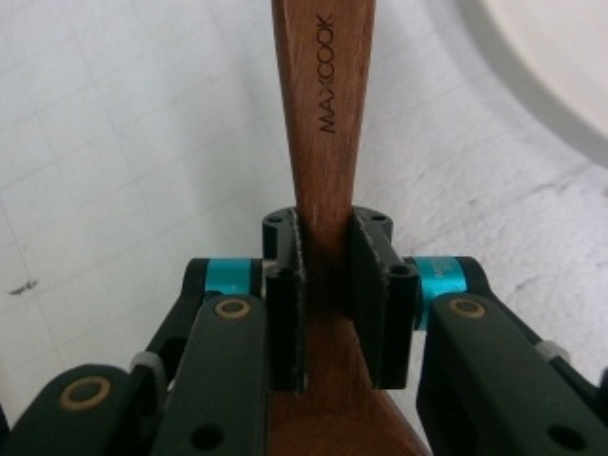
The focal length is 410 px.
### At what distance from the camera does the wooden spoon at pixel (325, 105) appear?
A) 8.6 cm B) 4.3 cm
A

### If you stretched a string from the surface at (441, 192) straight to the wooden spoon at pixel (325, 105), how long would it be?
A) 5.9 cm B) 1.9 cm C) 3.4 cm D) 1.1 cm
A

### Range to the surface at (177, 75)?
A) 13.7 cm B) 19.3 cm
A

### Let me know the depth of the surface at (255, 114).
A) 8.1 cm B) 13.4 cm
B

### So how far is the surface at (71, 255) from the surface at (177, 75)?
A) 12.6 cm B) 7.0 cm
B

### depth of the surface at (441, 192)
A) 12.9 cm B) 125.8 cm C) 58.8 cm D) 27.5 cm
A

### what depth is the surface at (151, 253) at
A) 24.9 cm B) 3.7 cm C) 13.2 cm D) 7.0 cm
C

### distance from the surface at (151, 253) to the surface at (88, 240)?
A) 2.3 cm B) 4.8 cm
A

